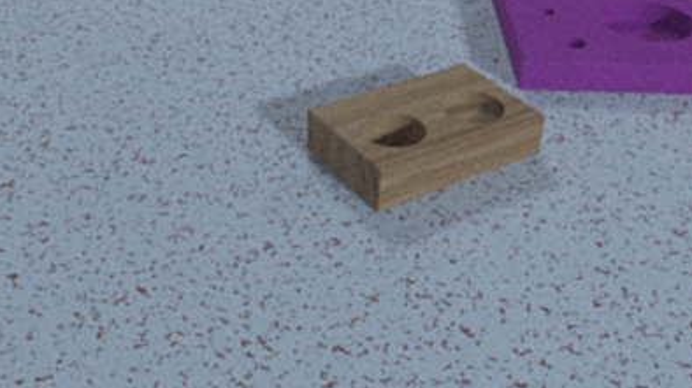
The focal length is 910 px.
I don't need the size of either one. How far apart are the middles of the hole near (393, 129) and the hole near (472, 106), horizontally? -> Around 3.1 centimeters.
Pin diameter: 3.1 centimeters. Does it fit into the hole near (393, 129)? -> No.
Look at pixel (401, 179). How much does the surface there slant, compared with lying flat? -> Around 90°.
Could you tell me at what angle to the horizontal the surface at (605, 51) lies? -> Around 0°.
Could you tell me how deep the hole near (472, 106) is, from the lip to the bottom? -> Around 0.5 centimeters.
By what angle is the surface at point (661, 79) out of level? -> Around 90°.
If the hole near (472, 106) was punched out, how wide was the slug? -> Around 2.1 centimeters.
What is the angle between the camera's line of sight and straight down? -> Around 54°.
